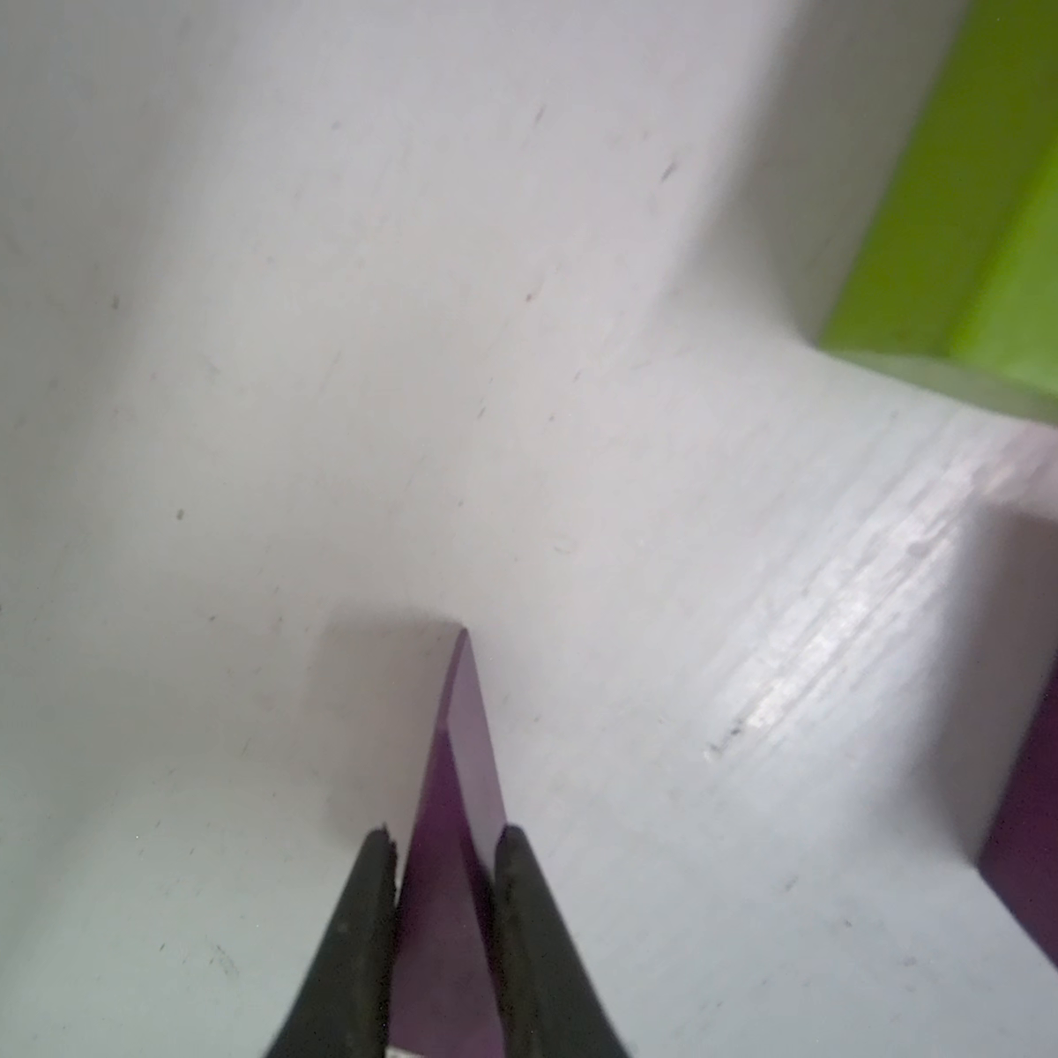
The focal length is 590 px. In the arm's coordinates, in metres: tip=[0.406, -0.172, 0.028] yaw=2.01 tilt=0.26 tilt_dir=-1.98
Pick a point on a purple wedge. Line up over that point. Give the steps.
Purple wedge: at (461, 808)
Going straight down, the gripper lands at: (450, 856)
Offset right in the image: about 0.003 m
Offset up in the image: about 0.015 m
Image right, in the arm's axes = (cos(yaw), sin(yaw)) = (cos(2.01), sin(2.01)) = (-0.425, 0.905)
Image up, in the arm's axes = (-sin(yaw), cos(yaw)) = (-0.905, -0.425)
Move = offset right * image right + offset up * image up = 0.003 * (-0.425, 0.905) + 0.015 * (-0.905, -0.425) = (-0.015, -0.004) m
Goal = tip + move = (0.406, -0.172) + (-0.015, -0.004) = (0.391, -0.176) m
Distance to move = sqrt((-0.015)^2 + (-0.004)^2) = 0.016 m
Lined up already (within 0.02 m)? 0.016 < 0.02, so yes
